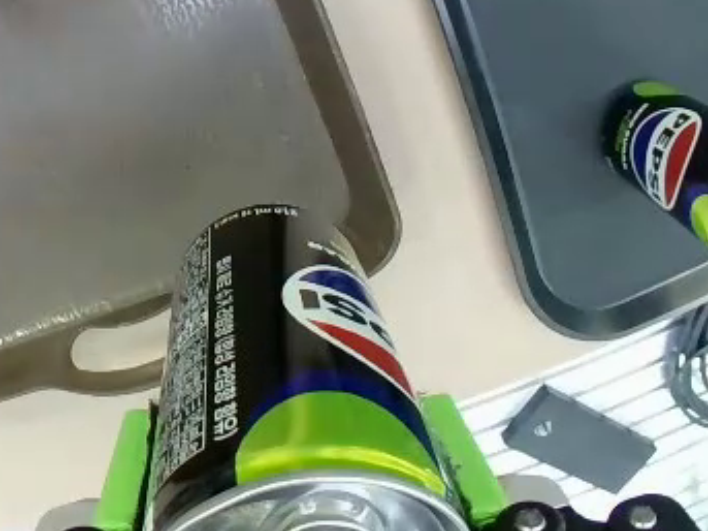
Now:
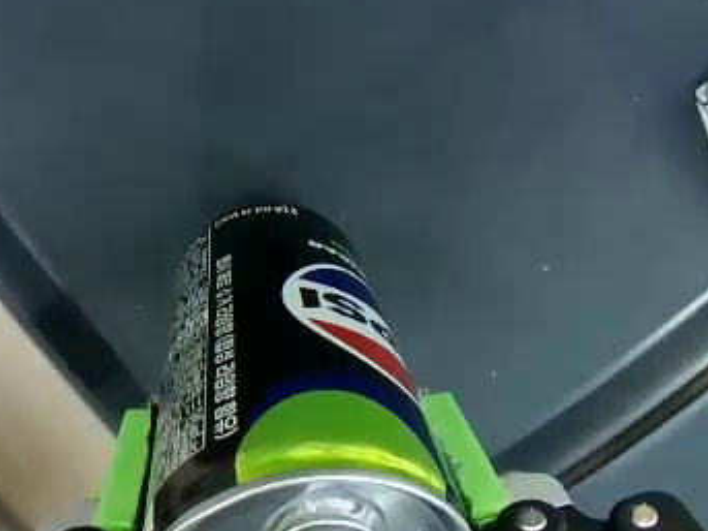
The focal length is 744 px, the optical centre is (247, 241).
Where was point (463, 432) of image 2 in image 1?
on the gripper
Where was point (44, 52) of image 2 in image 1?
out of view
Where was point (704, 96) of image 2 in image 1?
out of view
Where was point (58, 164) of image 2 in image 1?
out of view
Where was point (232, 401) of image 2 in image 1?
on the gripper
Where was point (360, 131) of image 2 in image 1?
out of view
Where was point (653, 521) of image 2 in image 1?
on the gripper
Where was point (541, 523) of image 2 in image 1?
on the gripper
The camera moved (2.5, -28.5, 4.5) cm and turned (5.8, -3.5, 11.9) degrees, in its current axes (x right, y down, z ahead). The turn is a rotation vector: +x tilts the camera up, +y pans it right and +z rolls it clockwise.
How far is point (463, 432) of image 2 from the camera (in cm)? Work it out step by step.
Match in image 1: it moves with the camera, so can't triangulate
Depth by eye ≈ 12.3 cm
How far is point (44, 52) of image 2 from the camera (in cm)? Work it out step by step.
Match in image 1: out of view, so can't triangulate
Depth by eye ≈ 20.4 cm
